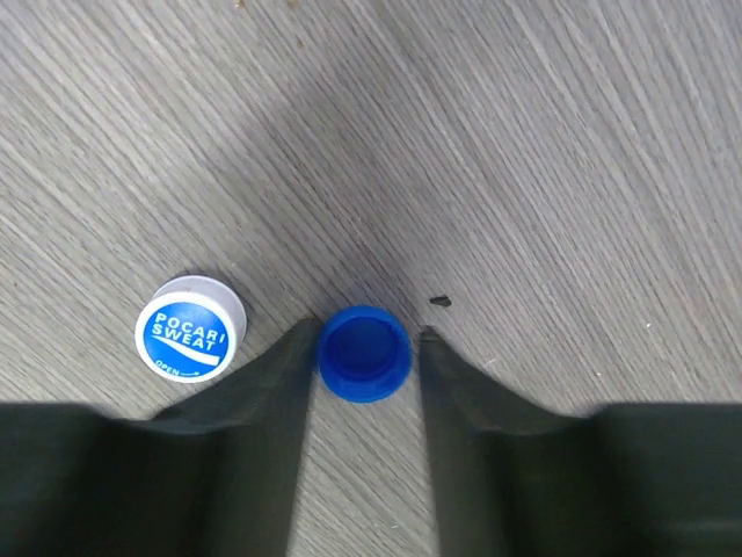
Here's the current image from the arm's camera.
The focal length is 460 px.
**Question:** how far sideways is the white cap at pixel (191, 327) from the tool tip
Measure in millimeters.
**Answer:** 49 mm to the left

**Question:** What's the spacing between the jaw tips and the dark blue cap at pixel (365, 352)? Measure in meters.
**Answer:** around 0.007 m

